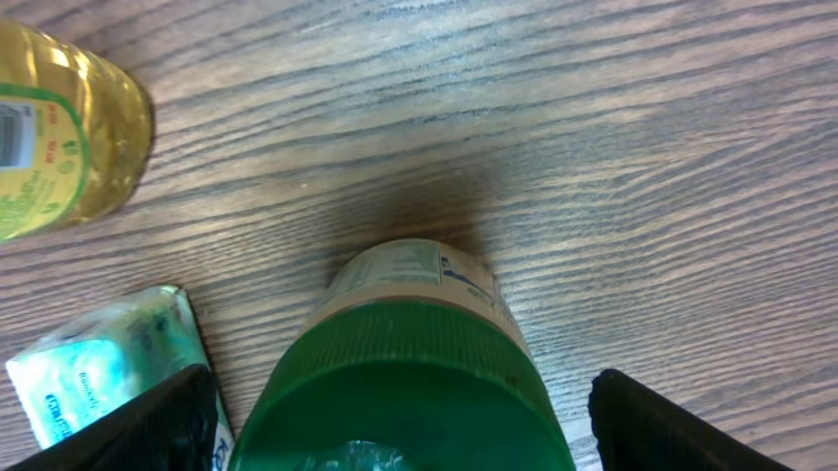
(1) If the two vertical halves of the frame changed places, would the barcode seen at [21, 161] be found to the right of the centre line?
a: yes
b: no
Solution: a
(2) Could the gripper sweep through the whole right half of the photo and hit the barcode seen at [21, 161]?
a: no
b: yes
Solution: a
